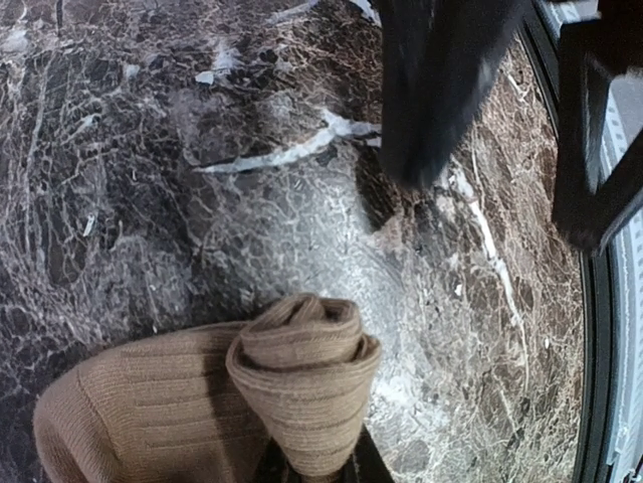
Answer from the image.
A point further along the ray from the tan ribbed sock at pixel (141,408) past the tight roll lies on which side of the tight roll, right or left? right
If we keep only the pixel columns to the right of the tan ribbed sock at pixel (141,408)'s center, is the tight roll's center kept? yes
